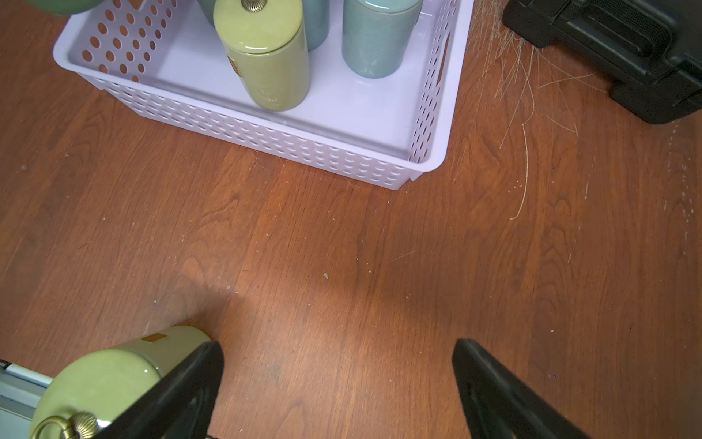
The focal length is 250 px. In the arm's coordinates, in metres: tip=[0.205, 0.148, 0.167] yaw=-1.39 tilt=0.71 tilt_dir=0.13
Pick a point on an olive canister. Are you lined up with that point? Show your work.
Olive canister: at (259, 28)
Where the gripper would land if lowered straight down: (335, 310)
Gap right in the picture ≈ -0.068 m
Gap up in the picture ≈ 0.217 m
Picture right, in the arm's axes = (cos(yaw), sin(yaw)) = (cos(-1.39), sin(-1.39)) = (0.180, -0.984)
Picture up, in the arm's axes = (-sin(yaw), cos(yaw)) = (0.984, 0.180)
Move = gap right × picture right + gap up × picture up = -0.068 × (0.180, -0.984) + 0.217 × (0.984, 0.180) = (0.201, 0.106) m
Target = tip + move = (0.205, 0.148) + (0.201, 0.106) = (0.406, 0.254) m
Length of the move = √(0.201² + 0.106²) = 0.227 m
Lined up (within 0.02 m)? 0.227 ≥ 0.02, so no
